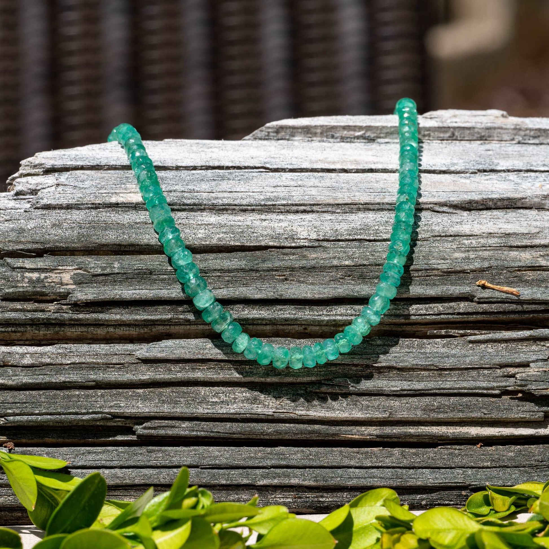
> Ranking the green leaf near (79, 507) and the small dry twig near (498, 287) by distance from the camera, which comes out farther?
small dry twig
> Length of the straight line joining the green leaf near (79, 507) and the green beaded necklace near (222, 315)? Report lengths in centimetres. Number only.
7.1
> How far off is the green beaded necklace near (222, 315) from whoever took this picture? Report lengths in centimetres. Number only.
25.7
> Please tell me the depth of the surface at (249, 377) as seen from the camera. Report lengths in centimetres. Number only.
26.1
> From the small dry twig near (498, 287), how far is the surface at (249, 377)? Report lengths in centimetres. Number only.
8.1
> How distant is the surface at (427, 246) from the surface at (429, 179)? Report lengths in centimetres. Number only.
2.8
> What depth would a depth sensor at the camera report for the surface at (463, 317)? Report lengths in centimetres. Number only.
26.2
